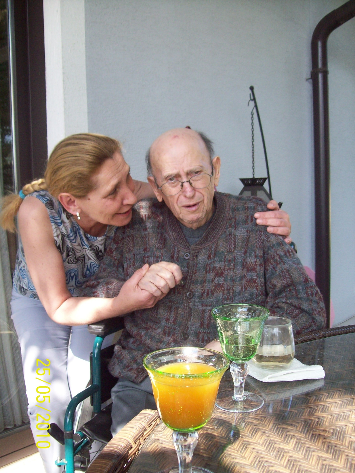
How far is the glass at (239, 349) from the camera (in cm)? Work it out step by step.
Edge pixels: (240, 303), (240, 412)
Real size ≈ 18.6 cm
Size in the image = 412 - 303 = 109 px
Focal length ≈ 490 px
Depth = focal length * real size / size in the image = 490 * 18.6 / 109 = 83.6 cm
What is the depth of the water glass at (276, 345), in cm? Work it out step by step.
Edge pixels: (273, 316), (273, 368)
Real size ≈ 10.6 cm
Size in the image = 368 - 316 = 52 px
Depth = focal length * real size / size in the image = 490 * 10.6 / 52 = 99.9 cm
